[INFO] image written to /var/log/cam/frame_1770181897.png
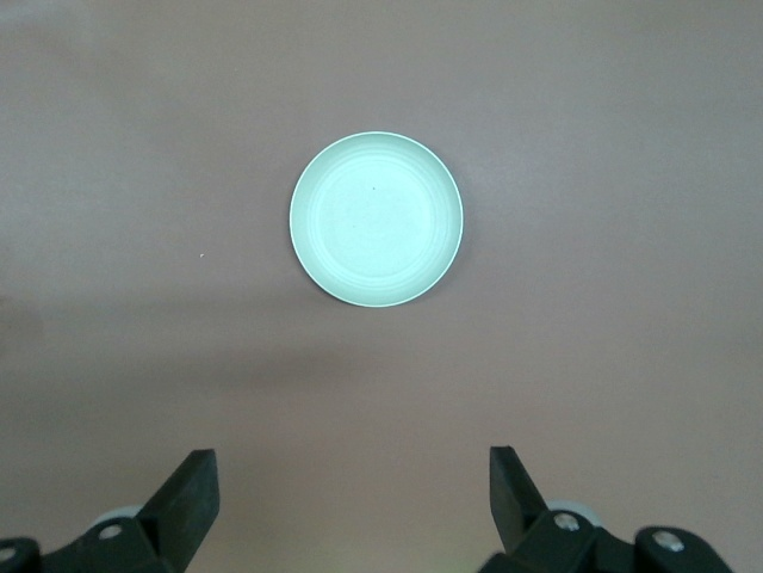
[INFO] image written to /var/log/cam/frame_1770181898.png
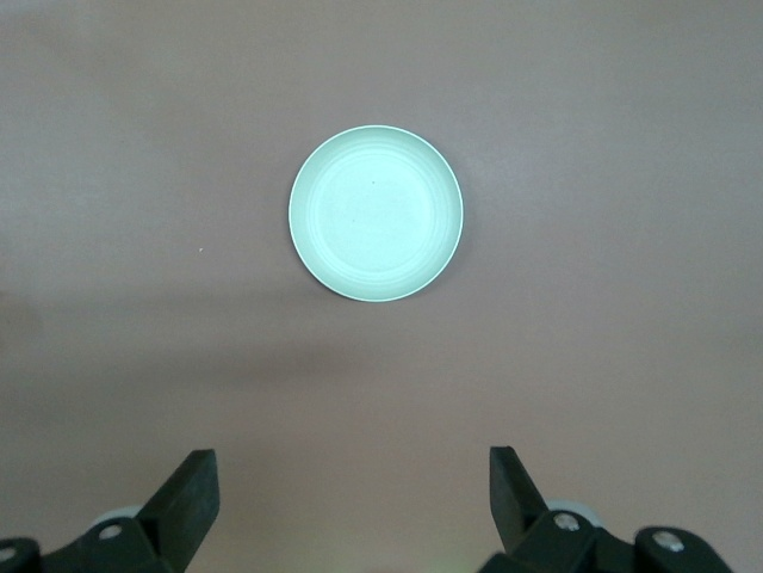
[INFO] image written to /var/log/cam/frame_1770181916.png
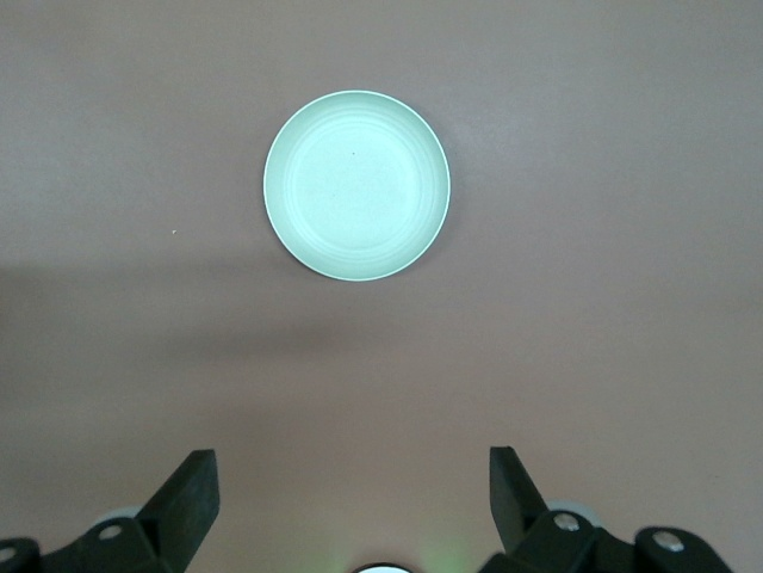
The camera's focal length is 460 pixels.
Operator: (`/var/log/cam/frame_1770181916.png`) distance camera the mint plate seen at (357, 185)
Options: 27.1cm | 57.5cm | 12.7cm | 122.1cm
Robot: 57.5cm
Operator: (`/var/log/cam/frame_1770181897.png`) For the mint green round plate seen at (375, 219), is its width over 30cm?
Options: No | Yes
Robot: No
